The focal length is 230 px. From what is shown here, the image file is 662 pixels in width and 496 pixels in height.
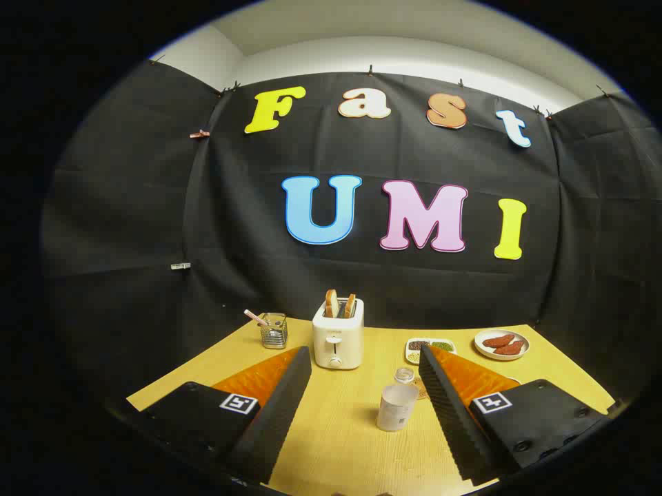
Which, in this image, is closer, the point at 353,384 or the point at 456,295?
the point at 353,384

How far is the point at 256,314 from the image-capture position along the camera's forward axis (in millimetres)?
906

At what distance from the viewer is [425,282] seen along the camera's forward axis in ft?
2.671

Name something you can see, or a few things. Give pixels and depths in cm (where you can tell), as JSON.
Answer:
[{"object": "small wire holder", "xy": [274, 331]}, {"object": "bottle", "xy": [397, 405], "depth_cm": 25.3}, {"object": "cream toaster", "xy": [336, 339], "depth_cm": 49.2}, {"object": "small divided dish", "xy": [415, 347]}, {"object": "round white plate", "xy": [502, 344], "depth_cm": 51.1}, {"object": "small clear cup", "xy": [404, 375]}]

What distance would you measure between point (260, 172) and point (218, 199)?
0.226m

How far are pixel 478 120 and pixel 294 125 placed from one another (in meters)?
0.829

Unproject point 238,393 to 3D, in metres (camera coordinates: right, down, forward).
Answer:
(-0.050, 0.079, 0.082)

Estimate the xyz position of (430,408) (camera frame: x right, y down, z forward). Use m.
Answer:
(0.194, 0.396, 0.328)

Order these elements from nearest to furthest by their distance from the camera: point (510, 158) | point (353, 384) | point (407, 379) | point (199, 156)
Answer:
1. point (407, 379)
2. point (353, 384)
3. point (510, 158)
4. point (199, 156)

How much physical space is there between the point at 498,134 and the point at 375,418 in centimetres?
128.2

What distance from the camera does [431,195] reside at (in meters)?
0.784

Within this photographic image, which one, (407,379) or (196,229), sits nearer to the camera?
(407,379)

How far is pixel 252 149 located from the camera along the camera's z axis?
0.866 metres

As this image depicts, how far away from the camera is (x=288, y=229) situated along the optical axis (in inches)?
34.31

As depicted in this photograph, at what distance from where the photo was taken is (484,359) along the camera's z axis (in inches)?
19.06

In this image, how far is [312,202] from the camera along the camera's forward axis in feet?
2.794

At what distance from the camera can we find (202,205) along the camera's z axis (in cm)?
90.3

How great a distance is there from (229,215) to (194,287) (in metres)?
0.434
